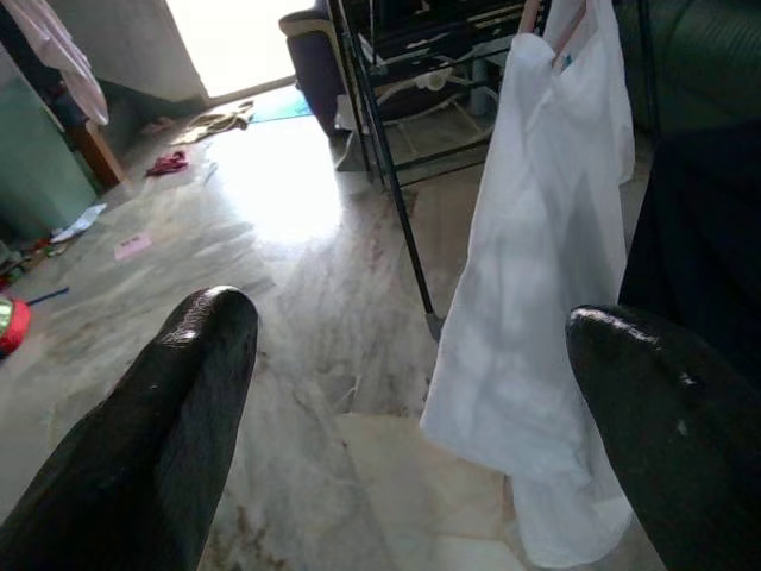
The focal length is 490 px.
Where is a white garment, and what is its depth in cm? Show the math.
Location: (67, 56)
Edge pixels: (48, 65), (75, 46)
Size in the image = √((75 - 48)² + (65 - 46)²) = 33 px
True size ≈ 13.1 cm
Distance from the camera = focal length × true size / size in the image = 490 × 13.1 / 33 = 194.5 cm
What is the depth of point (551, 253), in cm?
33.3
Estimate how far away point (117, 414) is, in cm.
6.1
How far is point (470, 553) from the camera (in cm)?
76.9
